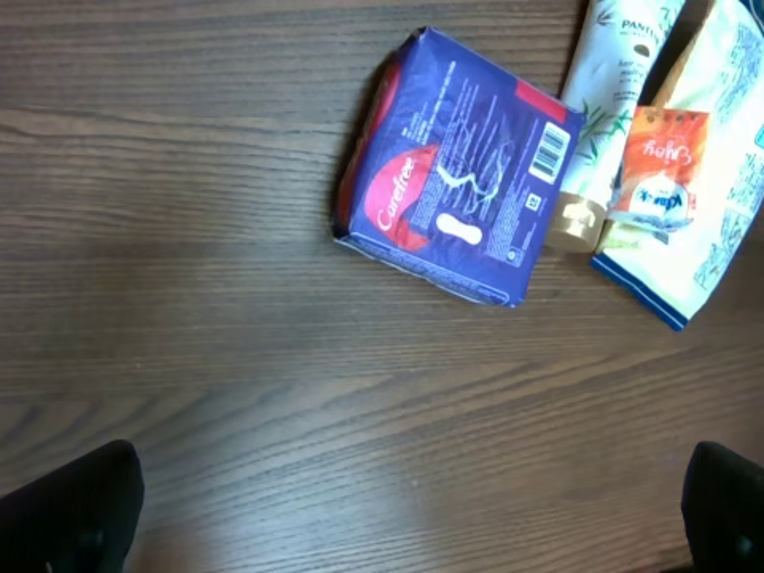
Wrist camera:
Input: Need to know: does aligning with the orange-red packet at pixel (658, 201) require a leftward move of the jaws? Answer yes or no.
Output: No
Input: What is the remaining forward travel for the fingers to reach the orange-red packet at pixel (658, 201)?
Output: 24.1 cm
